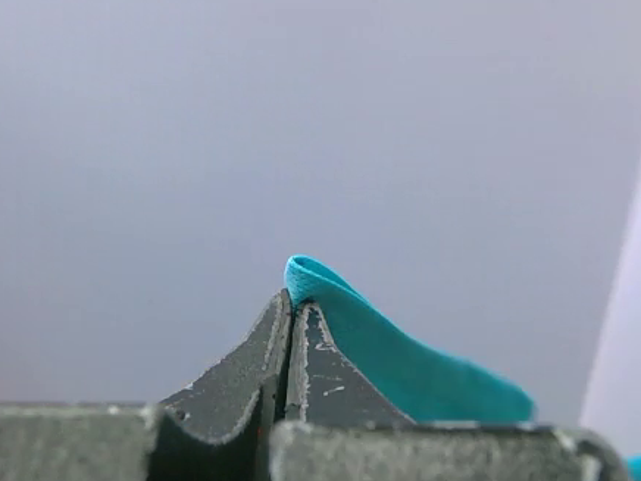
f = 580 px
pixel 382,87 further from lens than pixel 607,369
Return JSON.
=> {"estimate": false}
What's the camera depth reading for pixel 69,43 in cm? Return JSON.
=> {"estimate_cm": 66.5}
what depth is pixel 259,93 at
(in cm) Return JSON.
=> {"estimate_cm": 75.5}
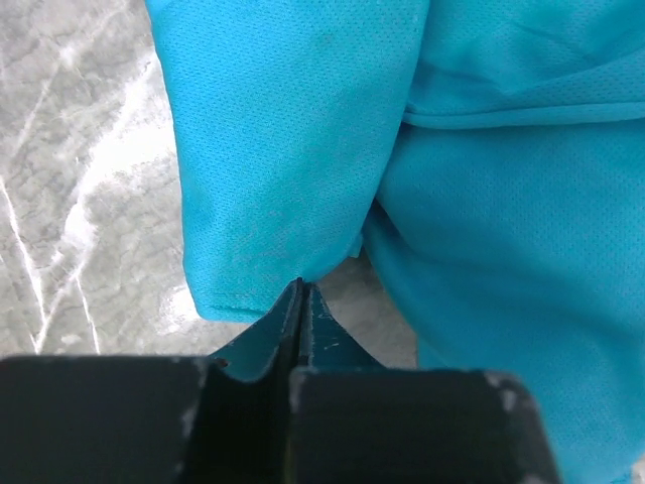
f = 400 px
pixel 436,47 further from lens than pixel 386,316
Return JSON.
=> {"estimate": false}
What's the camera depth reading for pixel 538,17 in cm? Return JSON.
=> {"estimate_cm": 12.2}
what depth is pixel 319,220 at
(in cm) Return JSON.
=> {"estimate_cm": 13.5}
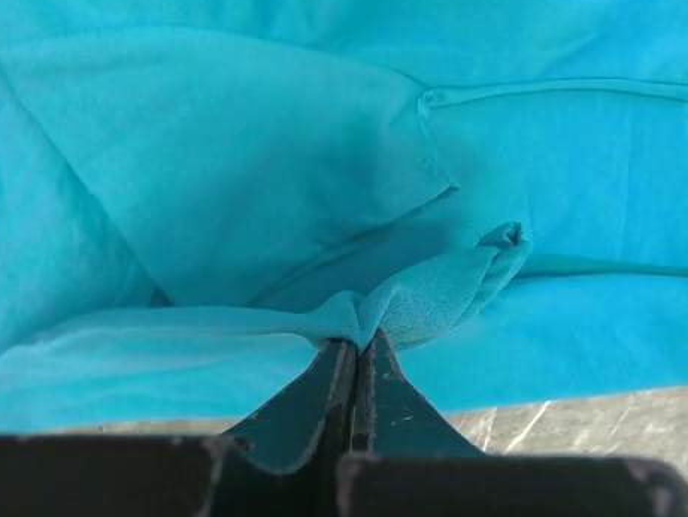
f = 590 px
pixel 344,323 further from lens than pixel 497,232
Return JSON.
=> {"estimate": false}
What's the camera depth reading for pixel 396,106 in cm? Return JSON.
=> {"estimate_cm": 27.1}
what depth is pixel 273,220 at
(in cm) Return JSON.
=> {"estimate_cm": 27.3}
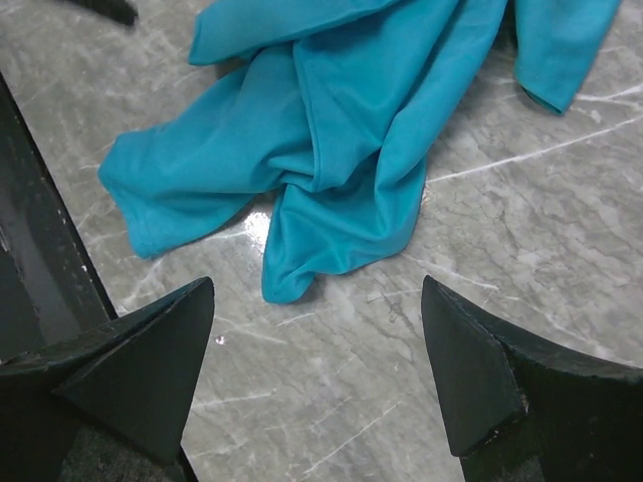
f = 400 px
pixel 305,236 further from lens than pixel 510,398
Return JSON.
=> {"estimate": true}
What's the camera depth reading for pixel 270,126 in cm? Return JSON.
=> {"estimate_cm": 26.6}
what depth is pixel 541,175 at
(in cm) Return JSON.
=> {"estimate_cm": 26.8}
